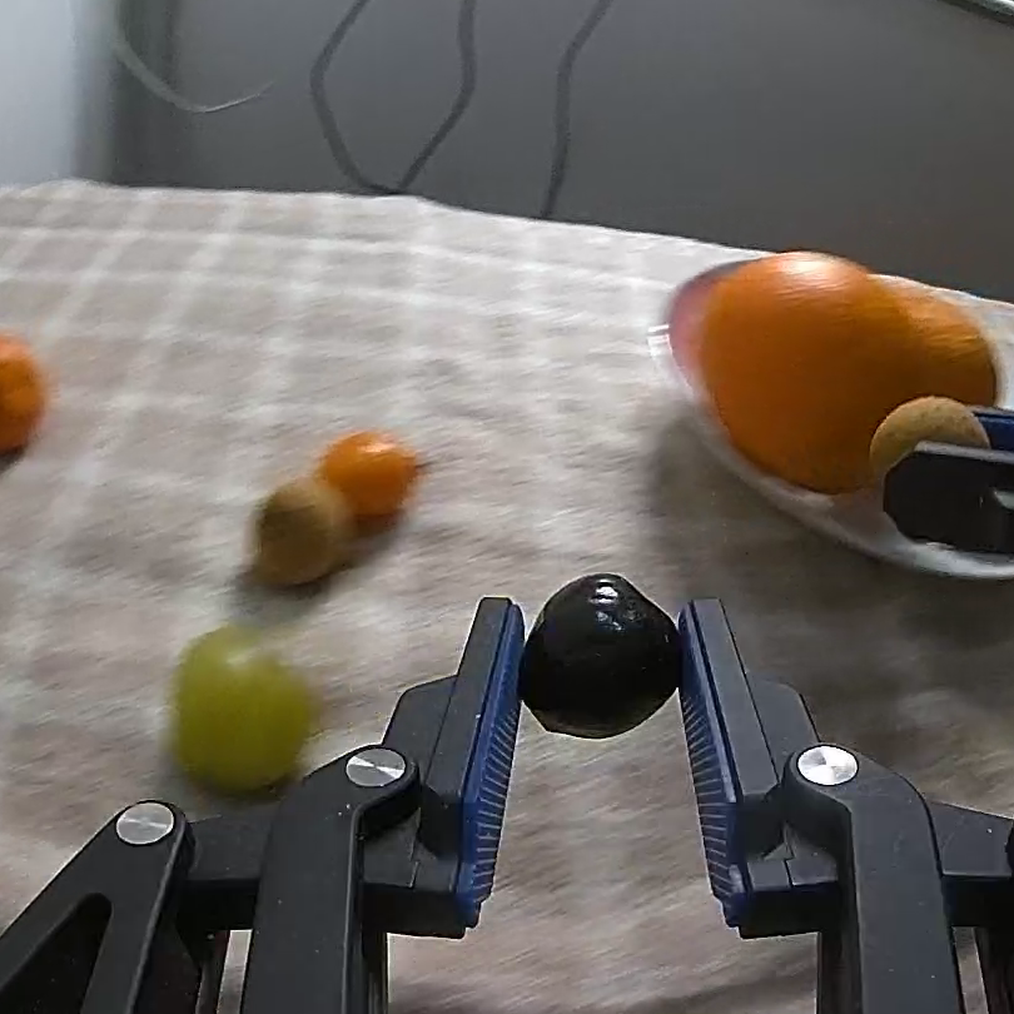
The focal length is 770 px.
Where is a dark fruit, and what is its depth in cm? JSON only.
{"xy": [601, 659], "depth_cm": 11.2}
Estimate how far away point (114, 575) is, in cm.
17.4
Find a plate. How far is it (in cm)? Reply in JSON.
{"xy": [868, 537], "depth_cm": 20.7}
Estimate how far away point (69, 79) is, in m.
0.41
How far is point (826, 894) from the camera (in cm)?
6.5
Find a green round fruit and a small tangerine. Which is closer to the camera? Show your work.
Green round fruit: pixel (238, 709), depth ≈ 13.5 cm
Small tangerine: pixel (369, 477), depth ≈ 20.8 cm
Depths: 13.5 < 20.8
Closer: green round fruit
